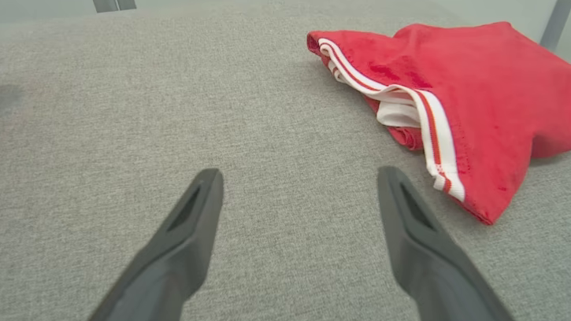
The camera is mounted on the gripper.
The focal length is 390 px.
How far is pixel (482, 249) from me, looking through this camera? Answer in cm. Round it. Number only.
20

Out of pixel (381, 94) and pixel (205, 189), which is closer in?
pixel (205, 189)

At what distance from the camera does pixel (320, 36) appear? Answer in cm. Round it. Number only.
28

